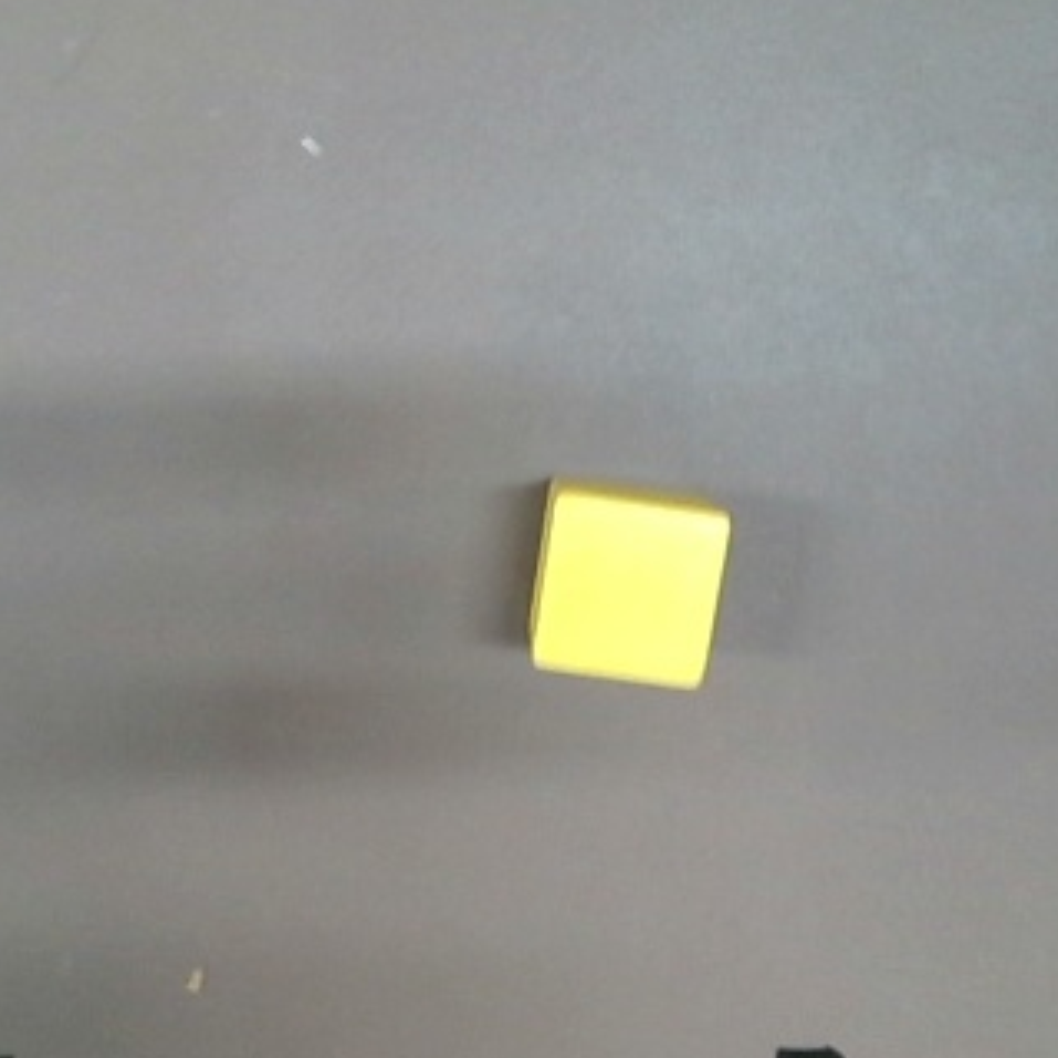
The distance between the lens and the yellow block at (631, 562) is 35.9 centimetres.
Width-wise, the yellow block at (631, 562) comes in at 5.0 centimetres.
